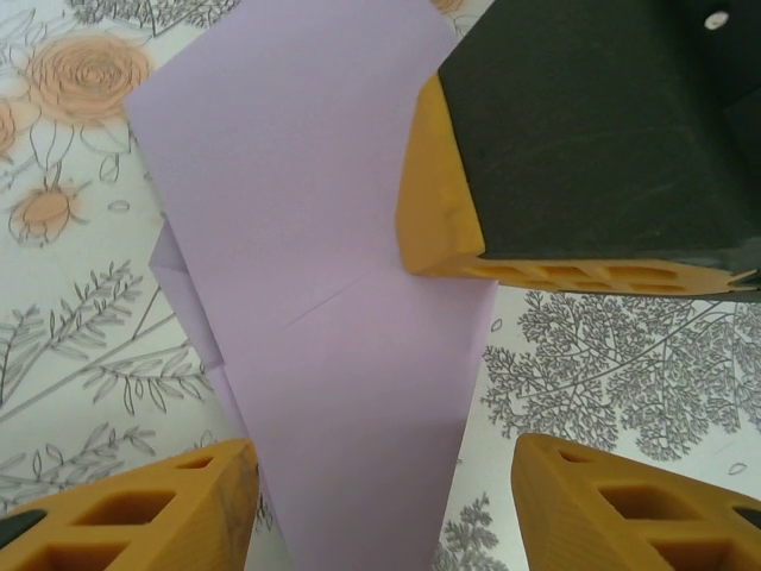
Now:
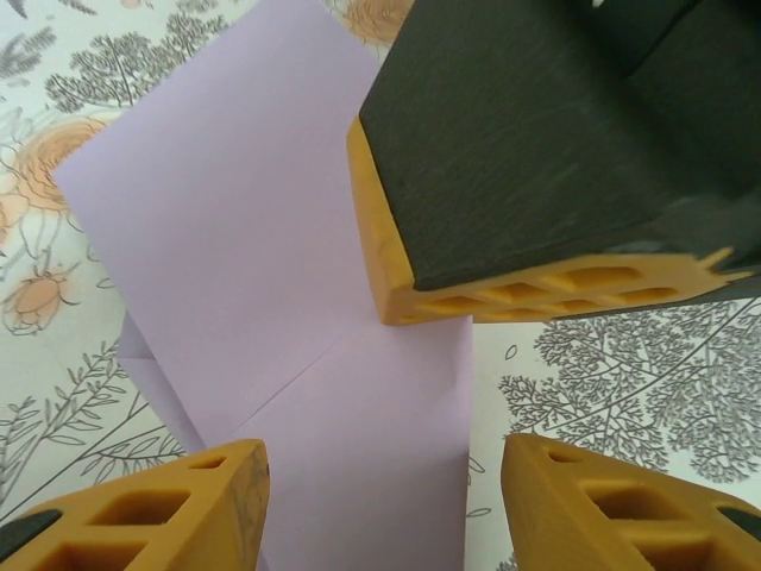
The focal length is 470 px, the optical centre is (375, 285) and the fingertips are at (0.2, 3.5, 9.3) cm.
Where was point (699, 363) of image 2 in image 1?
[656, 357]
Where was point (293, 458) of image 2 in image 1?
[301, 383]
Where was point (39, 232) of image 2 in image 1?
[50, 144]
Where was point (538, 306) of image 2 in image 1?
[560, 281]
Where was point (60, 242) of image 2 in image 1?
[71, 157]
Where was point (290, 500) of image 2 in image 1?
[292, 425]
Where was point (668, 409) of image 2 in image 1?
[625, 393]
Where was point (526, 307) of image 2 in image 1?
[549, 281]
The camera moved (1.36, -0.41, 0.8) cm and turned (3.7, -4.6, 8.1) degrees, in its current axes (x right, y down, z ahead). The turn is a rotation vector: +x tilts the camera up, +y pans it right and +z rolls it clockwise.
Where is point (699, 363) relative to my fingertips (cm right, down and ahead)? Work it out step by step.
Same point in image 1: (656, 357)
Lens distortion: small
With the camera's turn undone = (656, 357) rotated by (-3.7, 4.6, -8.1) degrees = (723, 347)
Shift in x = 723 − 699 = 24 px
Pixels from centre = 723 − 375 = 348 px
Depth = (focal length × move right − pixels from centre × move ahead) ÷ shift = (470 × 1.36 − 348 × 0.8) ÷ 24 = (639.2 − 278.4) ÷ 24 = 360.8 ÷ 24 = 15.0 cm
Right of the camera ≈ 10.5 cm
Down from the camera ≈ 2.5 cm
Offset = (right, down, depth) − fingertips = (10.5, 2.5, 15.0) − (0.2, 3.5, 9.3) = (10.3, -1.0, 5.7) cm
Between the fingers? no
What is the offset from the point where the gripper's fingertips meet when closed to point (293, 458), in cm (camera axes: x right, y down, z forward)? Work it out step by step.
Same point in image 1: (301, 383)
Lens distortion: small
With the camera's turn undone = (301, 383) rotated by (-3.7, 4.6, -8.1) degrees = (355, 421)
Shift in x = 355 − 293 = 62 px
Pixels from centre = 355 − 375 = -20 px
Depth = (focal length × move right − pixels from centre × move ahead) ÷ shift = (470 × 1.36 − (-20) × 0.8) ÷ 62 = (639.2 − (-16)) ÷ 62 = 655.2 ÷ 62 = 10.6 cm
Right of the camera = (x − centre x) × depth ÷ focal length = (293 − 375) × 10.6 ÷ 470 = -1.8 cm
Down from the camera = (y − centre y) × depth ÷ focal length = (458 − 285) × 10.6 ÷ 470 = 3.9 cm
Offset = (right, down, depth) − fingertips = (-1.8, 3.9, 10.6) − (0.2, 3.5, 9.3) = (-2.0, 0.4, 1.3) cm
Between the fingers? maybe
